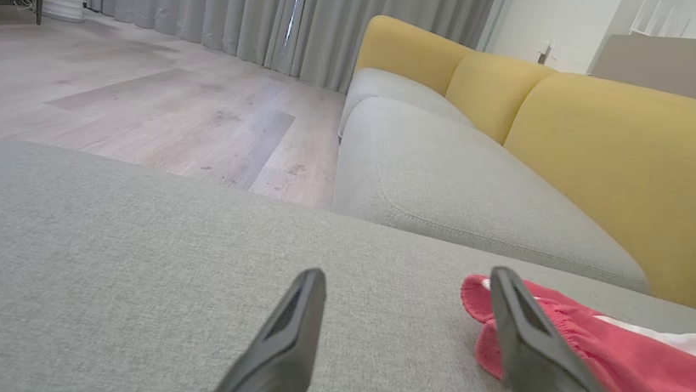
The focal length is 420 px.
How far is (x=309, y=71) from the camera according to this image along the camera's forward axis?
11.855ft

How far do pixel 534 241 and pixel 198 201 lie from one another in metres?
0.513

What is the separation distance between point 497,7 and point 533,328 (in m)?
3.727

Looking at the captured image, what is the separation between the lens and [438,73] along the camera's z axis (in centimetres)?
273.2

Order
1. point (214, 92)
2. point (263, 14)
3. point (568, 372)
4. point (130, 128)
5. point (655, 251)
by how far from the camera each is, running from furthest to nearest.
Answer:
1. point (263, 14)
2. point (214, 92)
3. point (130, 128)
4. point (655, 251)
5. point (568, 372)

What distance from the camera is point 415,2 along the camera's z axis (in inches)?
135.28

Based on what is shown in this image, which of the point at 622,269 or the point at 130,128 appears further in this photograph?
the point at 130,128

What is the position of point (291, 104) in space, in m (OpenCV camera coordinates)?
(-0.327, -0.536, 2.613)

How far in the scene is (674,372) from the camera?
224mm

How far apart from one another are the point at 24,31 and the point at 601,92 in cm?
266.5

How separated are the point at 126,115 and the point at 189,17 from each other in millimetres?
2212

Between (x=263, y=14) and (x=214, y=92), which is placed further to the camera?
(x=263, y=14)

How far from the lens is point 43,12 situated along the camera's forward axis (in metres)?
2.754

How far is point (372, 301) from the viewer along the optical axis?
0.947 feet

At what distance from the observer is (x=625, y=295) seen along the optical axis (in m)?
0.458

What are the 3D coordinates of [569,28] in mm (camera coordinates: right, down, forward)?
(1093, -832, 2016)

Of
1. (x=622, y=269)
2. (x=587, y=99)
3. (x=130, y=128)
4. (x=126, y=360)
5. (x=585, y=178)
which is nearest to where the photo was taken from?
(x=126, y=360)

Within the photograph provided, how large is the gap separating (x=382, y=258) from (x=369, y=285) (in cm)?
5.5

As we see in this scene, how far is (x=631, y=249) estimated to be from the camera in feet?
2.644

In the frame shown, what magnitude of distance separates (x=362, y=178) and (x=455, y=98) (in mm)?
1859

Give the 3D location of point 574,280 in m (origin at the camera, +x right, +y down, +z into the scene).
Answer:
(0.271, 0.099, 0.459)

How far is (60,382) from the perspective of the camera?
0.598 feet
